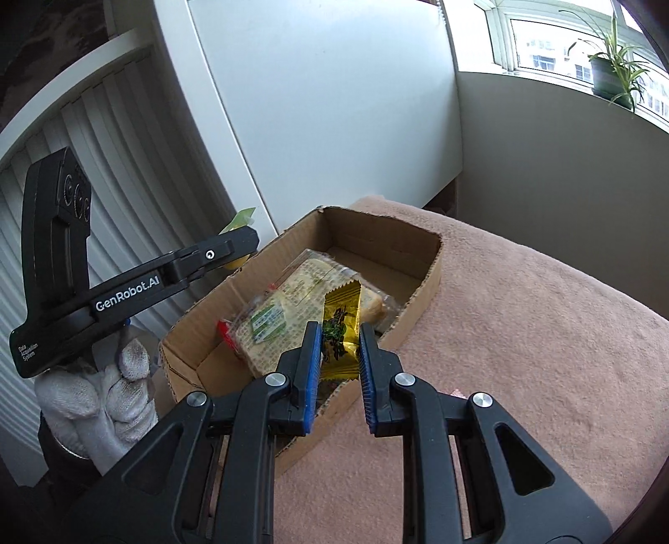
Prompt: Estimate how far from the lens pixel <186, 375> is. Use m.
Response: about 0.204m

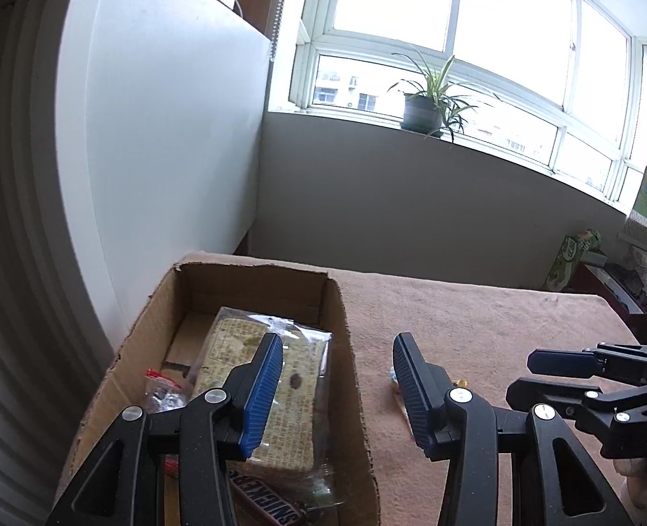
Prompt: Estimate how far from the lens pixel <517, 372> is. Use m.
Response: about 0.272m

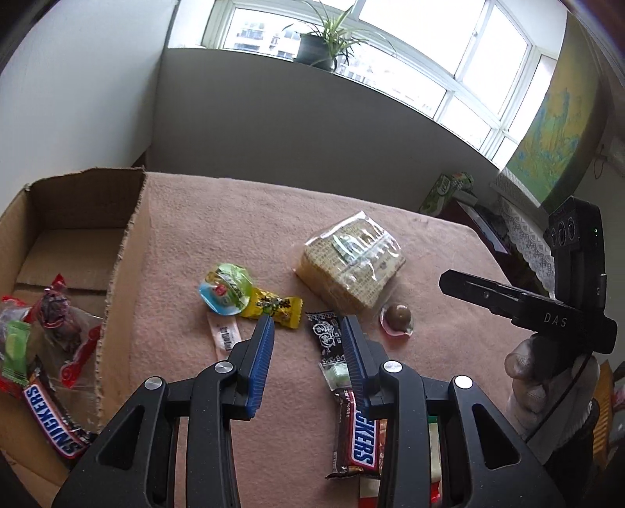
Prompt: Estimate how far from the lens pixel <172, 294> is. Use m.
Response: about 0.169m

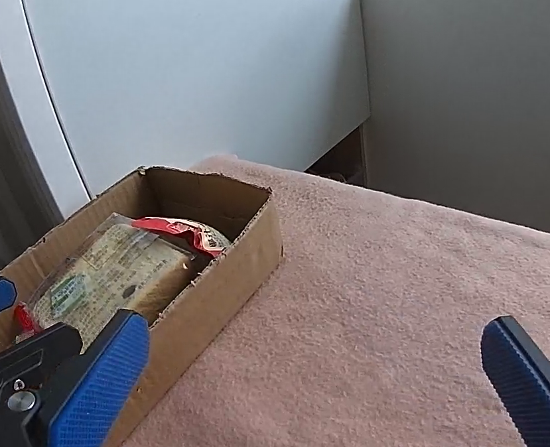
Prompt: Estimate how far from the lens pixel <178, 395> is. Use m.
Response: about 0.235m

